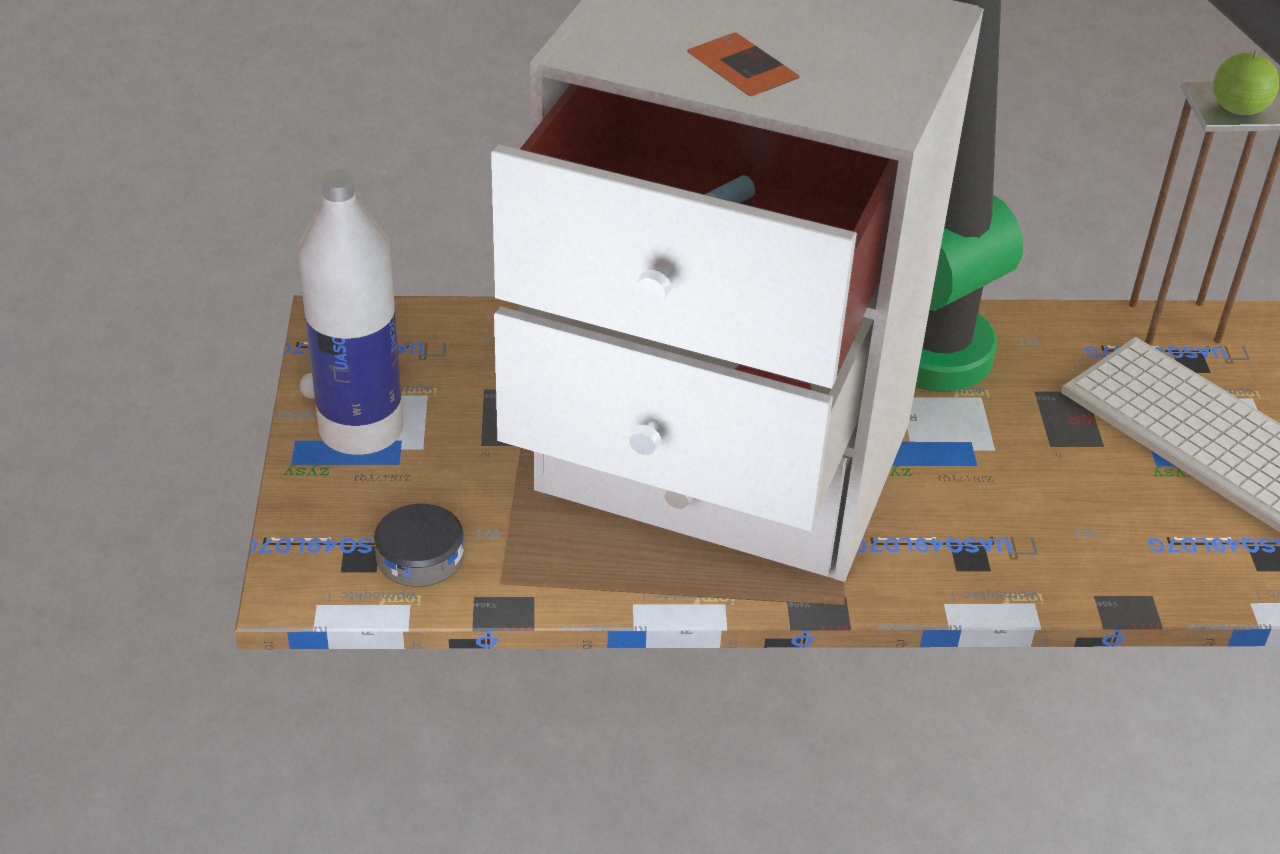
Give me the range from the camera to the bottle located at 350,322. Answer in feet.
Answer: 5.7 feet
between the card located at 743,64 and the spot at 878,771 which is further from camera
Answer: the spot at 878,771
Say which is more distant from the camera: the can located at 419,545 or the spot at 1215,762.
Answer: the spot at 1215,762
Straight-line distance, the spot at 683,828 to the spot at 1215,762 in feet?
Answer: 2.5 feet
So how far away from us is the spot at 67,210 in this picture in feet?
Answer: 11.2 feet
